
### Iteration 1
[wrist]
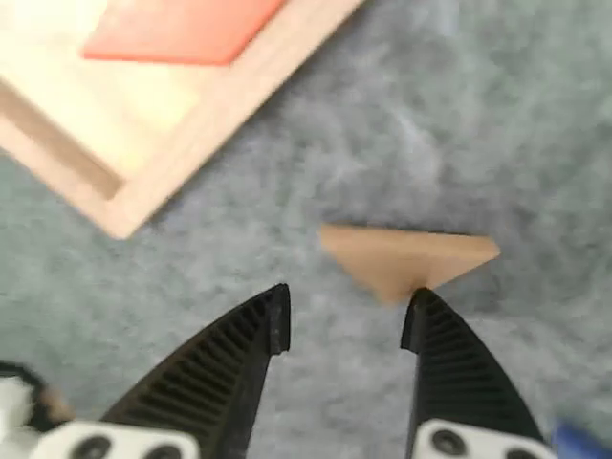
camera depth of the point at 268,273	0.138m

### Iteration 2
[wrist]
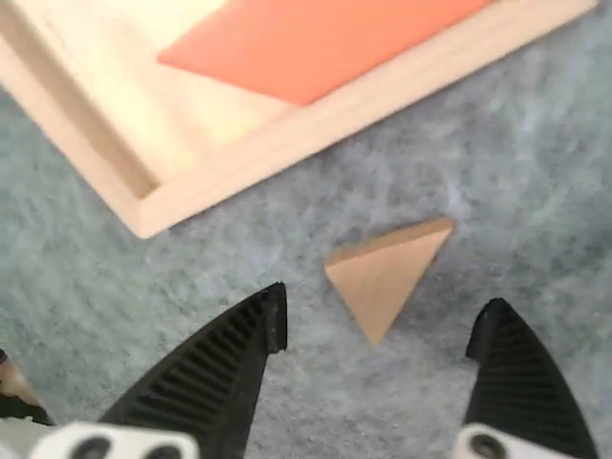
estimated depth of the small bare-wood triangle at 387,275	0.120m

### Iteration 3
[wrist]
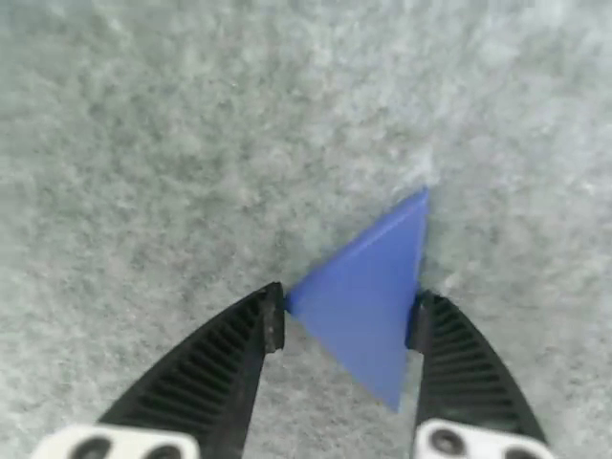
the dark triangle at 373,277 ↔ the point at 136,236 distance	0.067m
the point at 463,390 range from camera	0.088m
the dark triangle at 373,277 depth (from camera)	0.112m
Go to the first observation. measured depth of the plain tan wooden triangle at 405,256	0.113m
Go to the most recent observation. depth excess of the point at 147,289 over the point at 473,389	0.041m
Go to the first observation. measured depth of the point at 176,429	0.078m
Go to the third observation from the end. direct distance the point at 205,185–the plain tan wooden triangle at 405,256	0.060m
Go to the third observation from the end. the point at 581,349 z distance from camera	0.131m
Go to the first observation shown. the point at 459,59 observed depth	0.094m
